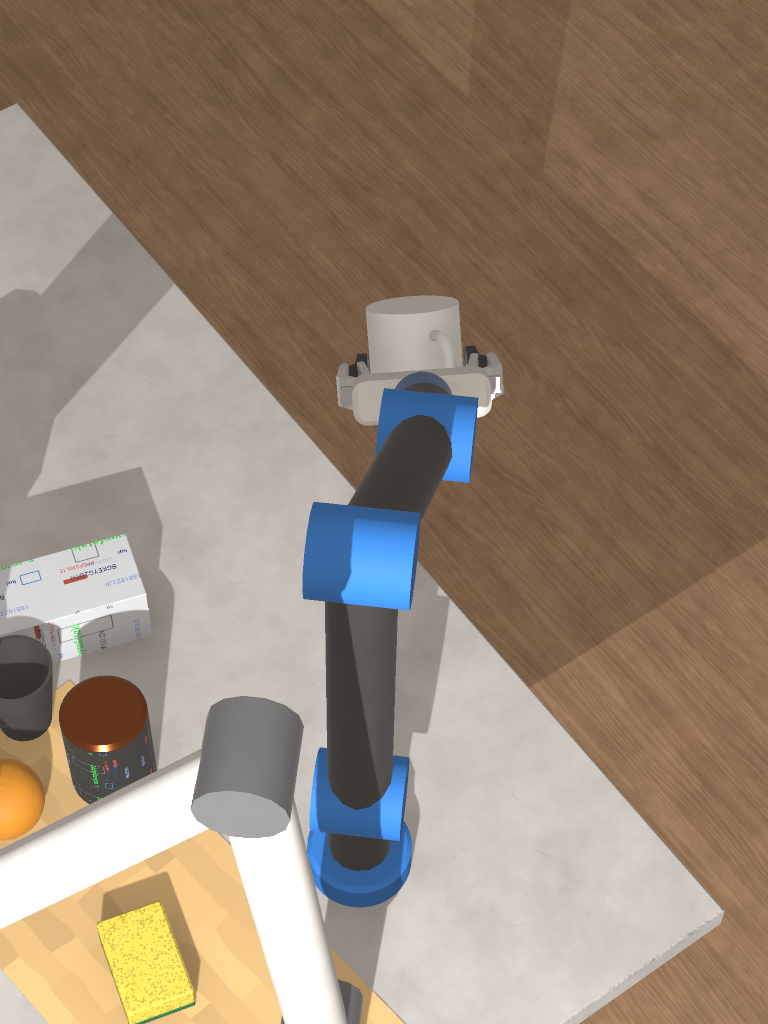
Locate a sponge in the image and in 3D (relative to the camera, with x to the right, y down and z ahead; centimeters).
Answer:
(146, 963), at (-19.3, 36.7, 174.7)

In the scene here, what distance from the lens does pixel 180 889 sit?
1817 millimetres

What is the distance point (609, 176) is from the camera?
3.32 metres

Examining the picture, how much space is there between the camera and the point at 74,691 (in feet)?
5.91

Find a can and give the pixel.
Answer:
(106, 736)

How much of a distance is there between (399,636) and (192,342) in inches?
15.97

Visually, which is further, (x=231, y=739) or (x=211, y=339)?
(x=211, y=339)

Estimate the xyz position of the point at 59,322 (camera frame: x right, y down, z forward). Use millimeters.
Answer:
(-329, -192, 2182)

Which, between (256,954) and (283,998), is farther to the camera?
(256,954)

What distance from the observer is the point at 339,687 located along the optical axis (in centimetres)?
156.6

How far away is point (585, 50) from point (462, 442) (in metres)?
1.99

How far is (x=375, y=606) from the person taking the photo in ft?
4.79

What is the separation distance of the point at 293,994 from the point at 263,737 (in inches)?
11.92

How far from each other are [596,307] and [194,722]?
142.5 centimetres

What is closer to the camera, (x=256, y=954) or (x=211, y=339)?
(x=256, y=954)

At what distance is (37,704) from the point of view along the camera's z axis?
1.85 metres

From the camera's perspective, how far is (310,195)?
3.29 meters

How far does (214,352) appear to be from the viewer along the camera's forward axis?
2.16 m

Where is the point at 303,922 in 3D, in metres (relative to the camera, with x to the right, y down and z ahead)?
(-0.052, 0.263, 1.379)
